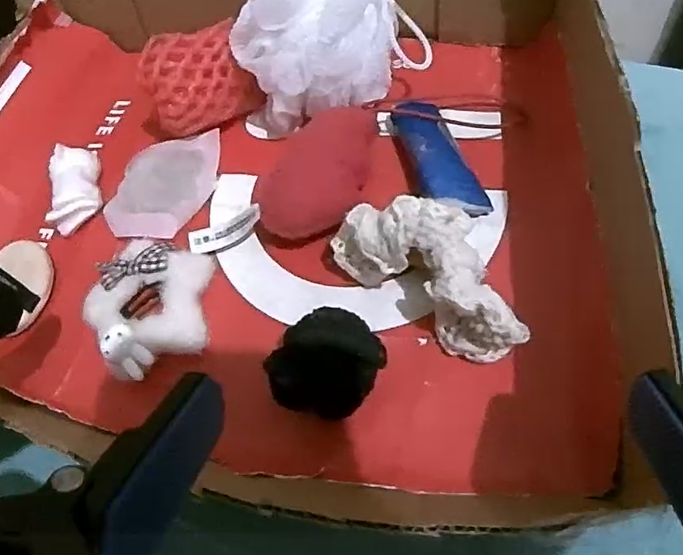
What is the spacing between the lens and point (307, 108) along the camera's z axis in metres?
0.23

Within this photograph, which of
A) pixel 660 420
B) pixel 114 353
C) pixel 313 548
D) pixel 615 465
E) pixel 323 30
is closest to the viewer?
pixel 660 420

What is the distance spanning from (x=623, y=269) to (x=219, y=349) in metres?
0.15

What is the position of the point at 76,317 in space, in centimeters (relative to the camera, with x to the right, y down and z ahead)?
(-12.4, 2.0, 20.7)

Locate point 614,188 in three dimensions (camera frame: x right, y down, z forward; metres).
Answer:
(0.088, -0.028, 0.141)

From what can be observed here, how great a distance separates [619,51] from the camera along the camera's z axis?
3.252 feet

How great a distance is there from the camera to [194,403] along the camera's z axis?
0.10m

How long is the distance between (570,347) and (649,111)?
0.552 feet

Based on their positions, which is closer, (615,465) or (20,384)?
(615,465)

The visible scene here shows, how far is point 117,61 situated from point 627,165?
34.1 centimetres

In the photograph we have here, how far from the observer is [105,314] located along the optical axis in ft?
0.62

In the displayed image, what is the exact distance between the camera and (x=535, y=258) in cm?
18.6

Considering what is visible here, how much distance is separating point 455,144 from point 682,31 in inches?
42.75

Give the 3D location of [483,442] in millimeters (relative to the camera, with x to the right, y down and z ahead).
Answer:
(46, 57, 157)

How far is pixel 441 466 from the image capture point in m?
0.16

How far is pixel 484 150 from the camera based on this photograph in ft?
0.75

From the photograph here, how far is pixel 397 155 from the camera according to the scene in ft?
0.76

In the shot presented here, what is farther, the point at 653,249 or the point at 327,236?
the point at 327,236

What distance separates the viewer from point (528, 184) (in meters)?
0.20

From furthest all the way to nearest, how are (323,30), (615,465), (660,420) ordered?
1. (323,30)
2. (615,465)
3. (660,420)

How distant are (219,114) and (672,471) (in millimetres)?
238

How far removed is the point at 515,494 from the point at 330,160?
0.14 meters

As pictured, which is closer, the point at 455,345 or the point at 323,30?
the point at 455,345
